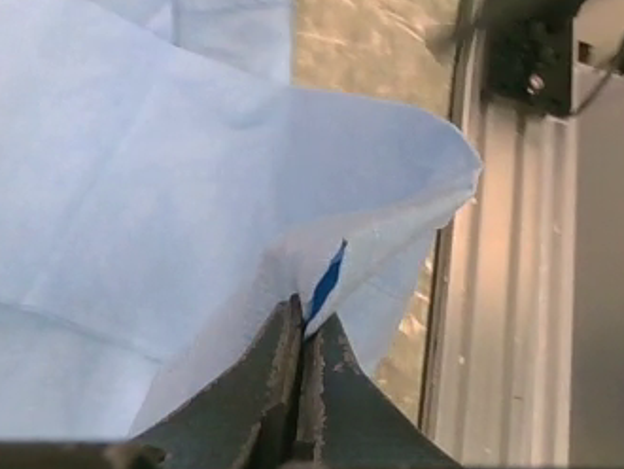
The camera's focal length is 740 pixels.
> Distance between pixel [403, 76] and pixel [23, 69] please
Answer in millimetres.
Best guess: 246 mm.
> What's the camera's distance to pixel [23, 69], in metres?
Depth: 0.432 m.
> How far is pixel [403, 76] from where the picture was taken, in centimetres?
51.6 cm, roughly.
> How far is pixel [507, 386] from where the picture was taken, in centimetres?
45.4 cm, roughly.
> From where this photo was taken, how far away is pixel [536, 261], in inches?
It's roughly 19.3 in from the lens.
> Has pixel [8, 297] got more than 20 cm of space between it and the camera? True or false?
True.
